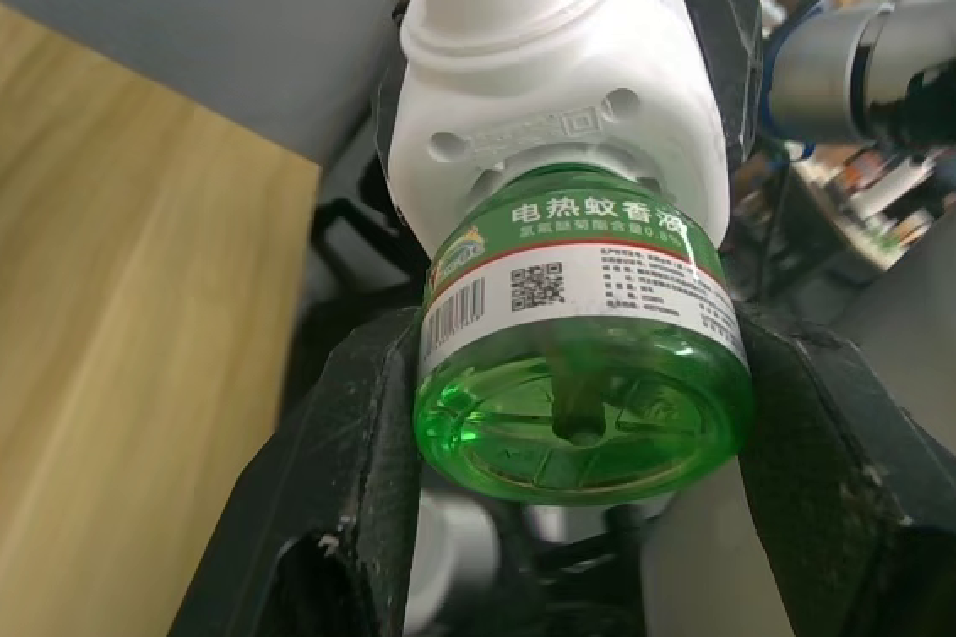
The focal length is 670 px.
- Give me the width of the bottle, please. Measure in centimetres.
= 3.9
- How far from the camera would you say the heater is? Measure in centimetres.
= 9.1
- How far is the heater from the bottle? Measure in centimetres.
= 4.3
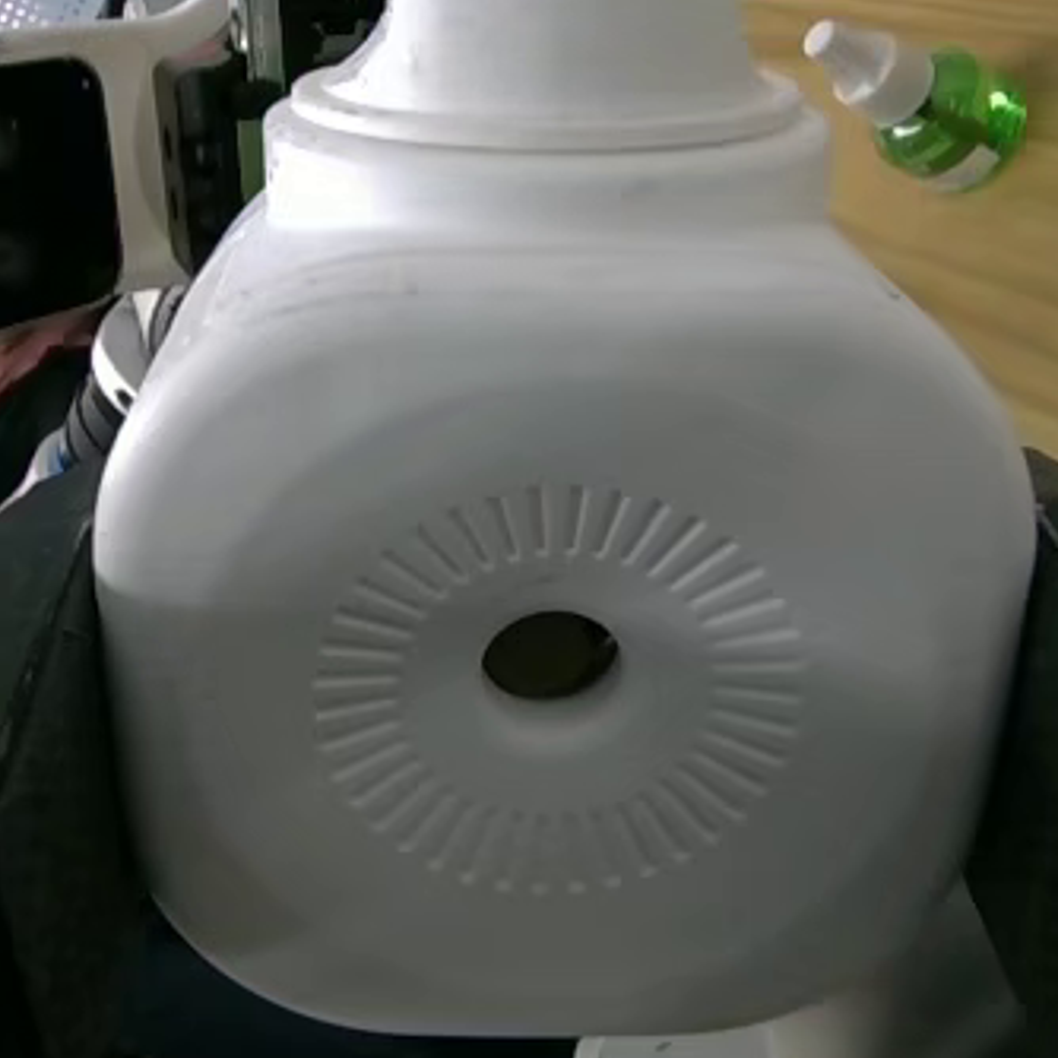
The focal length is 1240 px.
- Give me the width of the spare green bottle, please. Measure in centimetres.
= 3.5
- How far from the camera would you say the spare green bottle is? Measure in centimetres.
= 40.2
